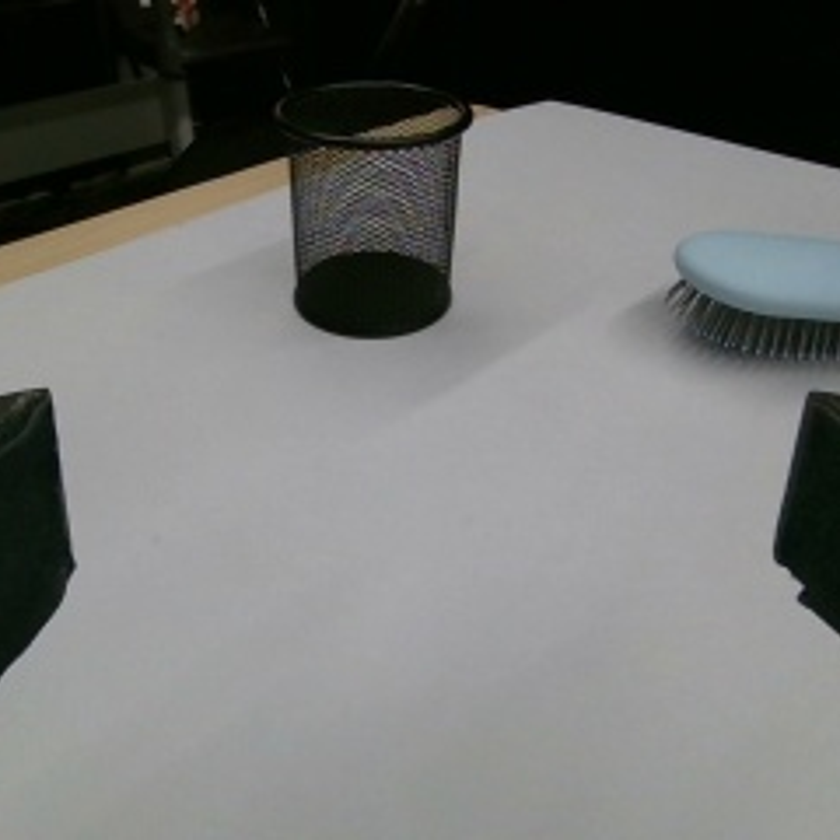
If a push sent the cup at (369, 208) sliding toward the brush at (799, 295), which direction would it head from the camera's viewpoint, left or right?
Right
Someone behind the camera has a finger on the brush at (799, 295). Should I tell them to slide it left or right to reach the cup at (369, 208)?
Left
